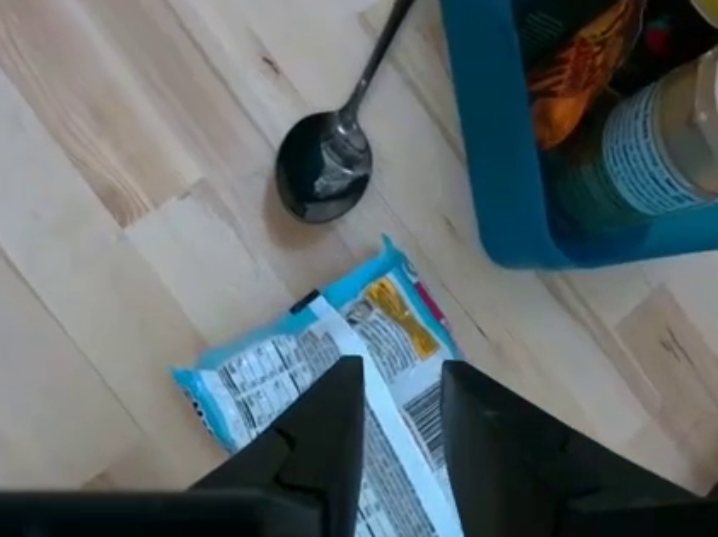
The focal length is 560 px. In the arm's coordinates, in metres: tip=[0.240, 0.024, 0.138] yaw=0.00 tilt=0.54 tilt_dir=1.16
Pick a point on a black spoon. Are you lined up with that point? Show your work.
Black spoon: at (324, 155)
Spot straight below the gripper: (297, 369)
Error right in the image ≈ 0.006 m
Error up in the image ≈ 0.094 m
Image right, in the arm's axes = (cos(yaw), sin(yaw)) = (cos(0.00), sin(0.00)) = (1.000, 0.000)
Image up, in the arm's axes = (-sin(yaw), cos(yaw)) = (0.000, 1.000)
Move = error right * image right + error up * image up = 0.006 * (1.000, 0.000) + 0.094 * (0.000, 1.000) = (0.006, 0.094) m
Goal = tip + move = (0.240, 0.024) + (0.006, 0.094) = (0.246, 0.118) m
Distance to move = sqrt(0.006^2 + 0.094^2) = 0.094 m
Lined up (within 0.02 m)? 0.094 >= 0.02, so no
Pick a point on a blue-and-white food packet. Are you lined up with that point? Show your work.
Blue-and-white food packet: at (374, 317)
Spot straight below the gripper: (297, 369)
Error right in the image ≈ 0.028 m
Error up in the image ≈ 0.023 m
Image right, in the arm's axes = (cos(yaw), sin(yaw)) = (cos(0.00), sin(0.00)) = (1.000, 0.000)
Image up, in the arm's axes = (-sin(yaw), cos(yaw)) = (0.000, 1.000)
Move = error right * image right + error up * image up = 0.028 * (1.000, 0.000) + 0.023 * (0.000, 1.000) = (0.028, 0.023) m
Goal = tip + move = (0.240, 0.024) + (0.028, 0.023) = (0.268, 0.047) m
Distance to move = sqrt(0.028^2 + 0.023^2) = 0.036 m
Lined up (within 0.02 m)? 0.036 >= 0.02, so no
